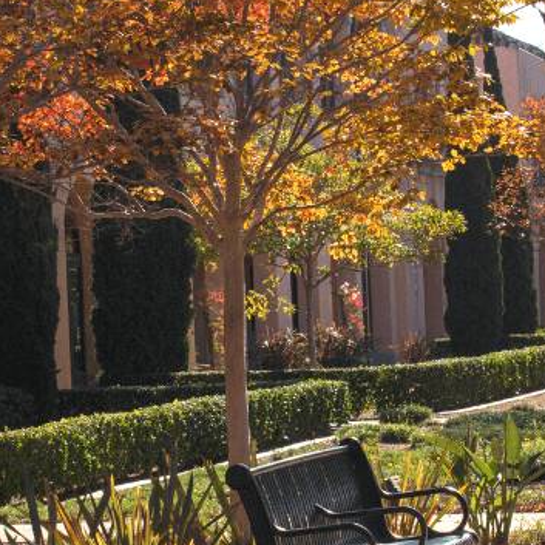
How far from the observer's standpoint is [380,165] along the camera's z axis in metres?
8.62

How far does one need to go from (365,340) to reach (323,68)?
17226 millimetres

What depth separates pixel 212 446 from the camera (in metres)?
13.9

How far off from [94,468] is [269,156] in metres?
4.18

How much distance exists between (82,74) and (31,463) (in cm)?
512

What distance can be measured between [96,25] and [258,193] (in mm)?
2418

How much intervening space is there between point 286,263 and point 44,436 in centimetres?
1348

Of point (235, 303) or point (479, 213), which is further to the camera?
point (479, 213)

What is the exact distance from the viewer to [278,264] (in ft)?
81.2

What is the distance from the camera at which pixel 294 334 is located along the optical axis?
2399cm

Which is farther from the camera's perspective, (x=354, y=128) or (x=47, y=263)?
(x=47, y=263)

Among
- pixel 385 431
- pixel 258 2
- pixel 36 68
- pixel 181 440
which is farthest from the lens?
pixel 385 431

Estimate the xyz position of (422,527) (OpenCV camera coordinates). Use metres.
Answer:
(0.72, 1.22, 6.13)

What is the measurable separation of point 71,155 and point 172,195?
0.75 metres

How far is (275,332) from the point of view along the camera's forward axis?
82.1ft

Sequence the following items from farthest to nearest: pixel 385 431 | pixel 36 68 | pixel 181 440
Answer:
1. pixel 385 431
2. pixel 181 440
3. pixel 36 68

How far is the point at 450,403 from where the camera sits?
2030cm

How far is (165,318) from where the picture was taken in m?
20.2

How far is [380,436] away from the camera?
16137 mm

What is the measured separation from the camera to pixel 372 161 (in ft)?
29.5

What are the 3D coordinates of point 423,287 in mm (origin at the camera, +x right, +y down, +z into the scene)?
(4529, 467, 38740)

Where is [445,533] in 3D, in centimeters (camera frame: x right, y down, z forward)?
(92, 138, 677)

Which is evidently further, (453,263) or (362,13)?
(453,263)
